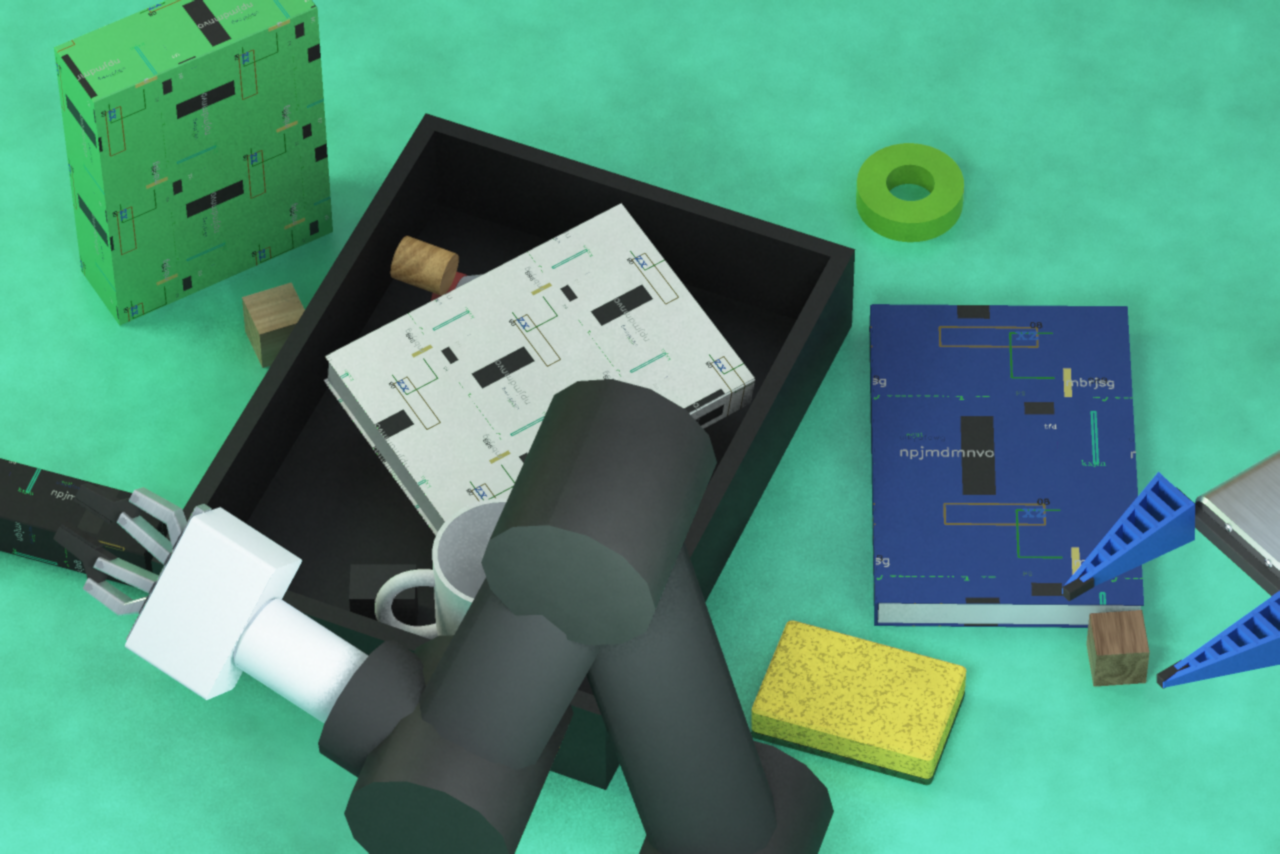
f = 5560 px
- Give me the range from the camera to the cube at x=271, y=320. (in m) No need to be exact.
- ~3.5 meters.
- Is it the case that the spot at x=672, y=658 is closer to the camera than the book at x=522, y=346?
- Yep.
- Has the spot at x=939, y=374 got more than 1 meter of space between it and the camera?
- Yep.
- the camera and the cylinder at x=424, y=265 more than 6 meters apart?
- Nope.
